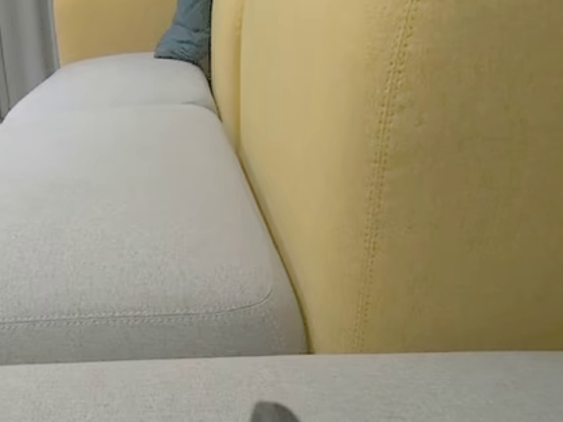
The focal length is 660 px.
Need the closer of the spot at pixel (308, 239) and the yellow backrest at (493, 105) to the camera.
yellow backrest at (493, 105)
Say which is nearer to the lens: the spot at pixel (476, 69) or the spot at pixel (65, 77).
spot at pixel (476, 69)
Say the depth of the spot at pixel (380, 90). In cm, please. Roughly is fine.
58
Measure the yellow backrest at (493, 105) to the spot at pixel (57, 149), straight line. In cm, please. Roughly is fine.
84
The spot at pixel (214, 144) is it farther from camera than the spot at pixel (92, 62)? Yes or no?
No
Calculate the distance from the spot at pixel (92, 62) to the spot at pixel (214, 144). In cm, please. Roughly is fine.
154
